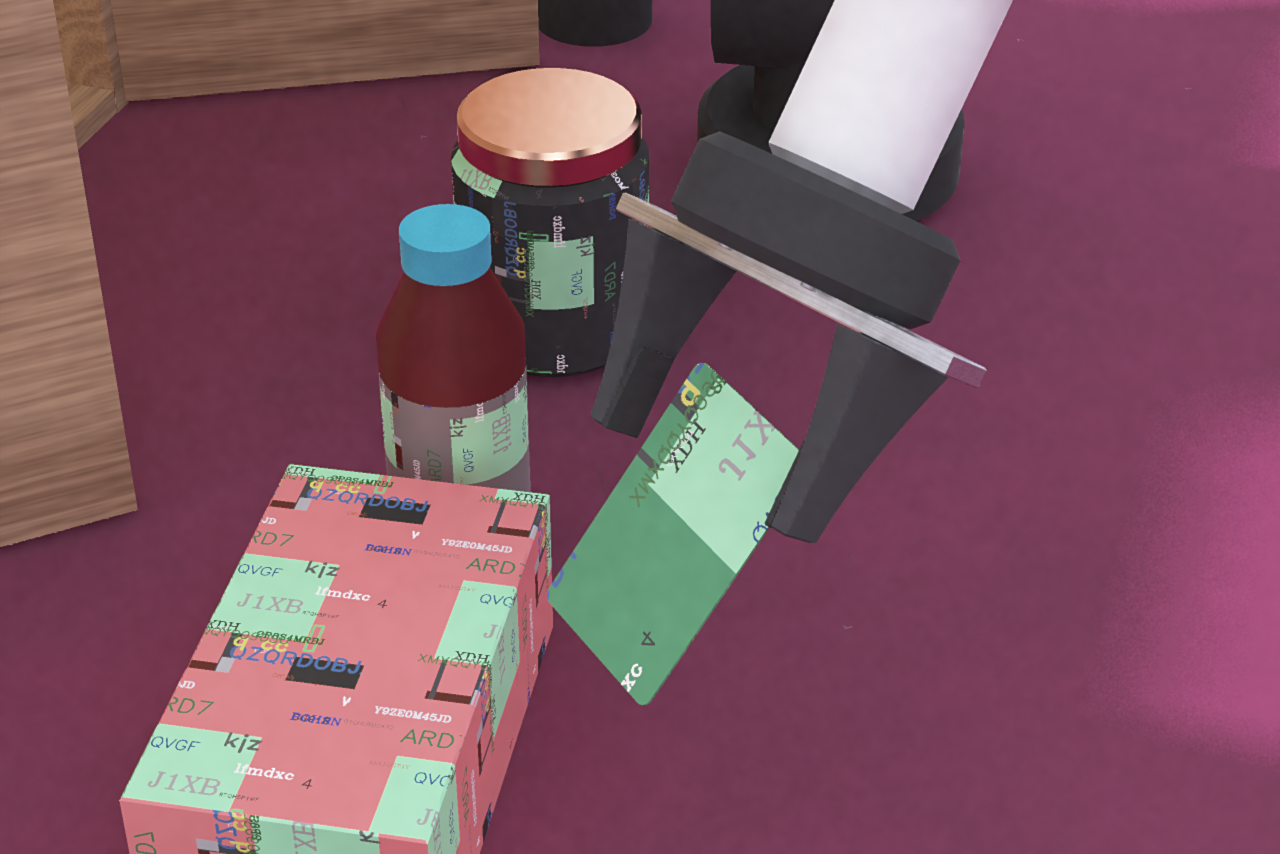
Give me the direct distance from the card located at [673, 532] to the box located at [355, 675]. Roughly 11.4 centimeters
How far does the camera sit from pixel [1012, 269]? Roughly 98.5 centimeters
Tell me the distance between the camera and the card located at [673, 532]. Roughly 65.1 centimeters
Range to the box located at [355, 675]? Roughly 69.2 centimeters
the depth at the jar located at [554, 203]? Roughly 86.5 centimeters
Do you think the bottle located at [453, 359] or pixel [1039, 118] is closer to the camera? The bottle located at [453, 359]
